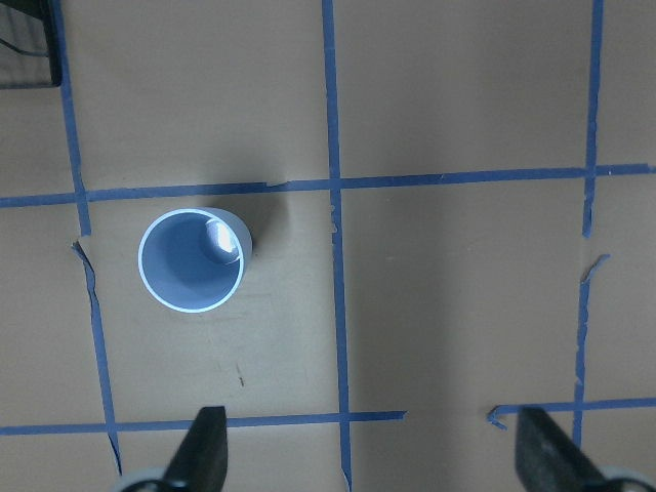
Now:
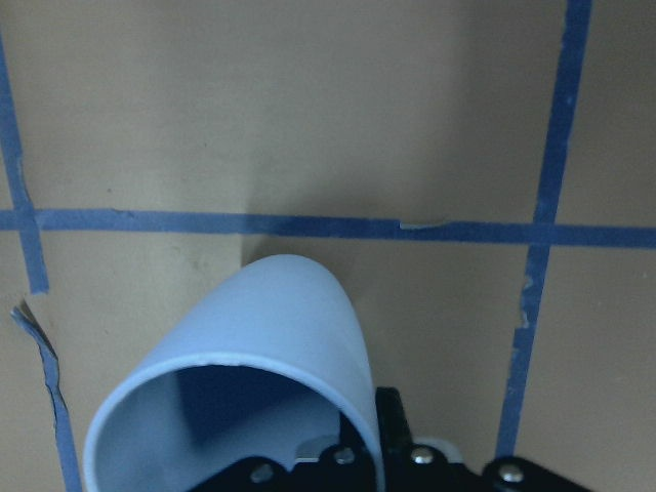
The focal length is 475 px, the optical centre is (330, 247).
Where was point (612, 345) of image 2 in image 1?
[381, 239]
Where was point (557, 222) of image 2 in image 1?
[341, 177]
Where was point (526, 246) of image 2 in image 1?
[328, 190]
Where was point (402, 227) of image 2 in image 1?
[267, 185]
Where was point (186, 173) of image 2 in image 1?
[161, 167]
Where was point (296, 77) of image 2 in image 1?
[210, 118]
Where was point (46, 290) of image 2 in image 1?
[90, 234]
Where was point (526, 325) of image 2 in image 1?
[336, 231]
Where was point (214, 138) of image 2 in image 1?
[174, 149]
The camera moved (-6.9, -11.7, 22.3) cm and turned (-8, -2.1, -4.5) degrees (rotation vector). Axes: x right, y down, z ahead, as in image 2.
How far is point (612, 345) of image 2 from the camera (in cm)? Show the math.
Same point in image 1: (381, 239)
Lens distortion: small
Without the rotation = (381, 239) rotated by (8, 2.1, 4.5) degrees = (403, 177)
Parallax in x = 403 − 612 = -209 px
Pixels from centre = 403 − 330 = 73 px
Depth = (focal length × move right − pixels from centre × move ahead) ÷ parallax = (475 × (-6.9) − 73 × 22.3) ÷ (-209) = (-3277.5 − 1627.9) ÷ (-209) = -4905.4 ÷ (-209) = 23.5 cm
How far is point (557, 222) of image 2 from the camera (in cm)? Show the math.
Same point in image 1: (341, 177)
Lens distortion: small
Without the rotation = (341, 177) rotated by (8, 2.1, 4.5) degrees = (367, 109)
Parallax in x = 367 − 557 = -190 px
Pixels from centre = 367 − 330 = 37 px
Depth = (focal length × move right − pixels from centre × move ahead) ÷ parallax = (475 × (-6.9) − 37 × 22.3) ÷ (-190) = (-3277.5 − 825.1) ÷ (-190) = -4102.6 ÷ (-190) = 21.6 cm
